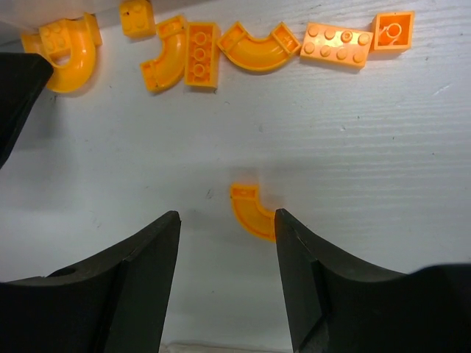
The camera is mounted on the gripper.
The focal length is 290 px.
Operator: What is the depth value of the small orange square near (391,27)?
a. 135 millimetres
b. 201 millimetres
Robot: a.
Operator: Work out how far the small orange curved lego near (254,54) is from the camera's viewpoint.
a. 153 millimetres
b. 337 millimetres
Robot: a.
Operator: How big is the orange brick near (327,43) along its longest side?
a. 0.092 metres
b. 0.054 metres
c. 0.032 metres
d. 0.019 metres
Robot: c.
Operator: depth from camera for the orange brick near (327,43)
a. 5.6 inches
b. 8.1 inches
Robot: a.
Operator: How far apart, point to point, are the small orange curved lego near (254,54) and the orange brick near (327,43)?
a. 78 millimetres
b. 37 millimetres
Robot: b.
